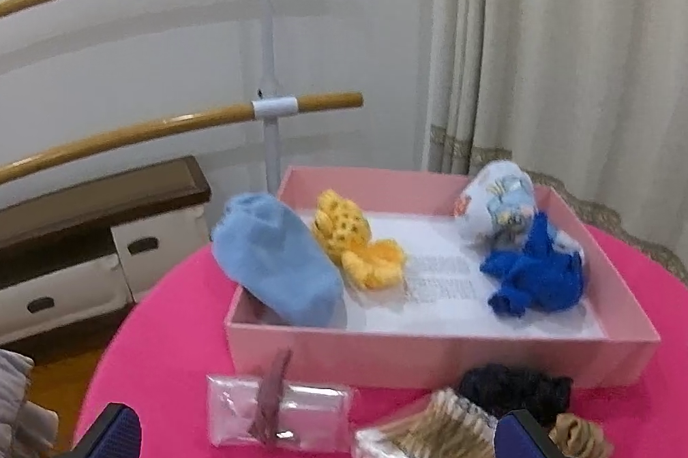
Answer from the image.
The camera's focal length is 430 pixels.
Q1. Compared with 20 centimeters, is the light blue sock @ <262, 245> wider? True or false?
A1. false

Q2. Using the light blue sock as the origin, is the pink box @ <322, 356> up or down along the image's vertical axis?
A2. down

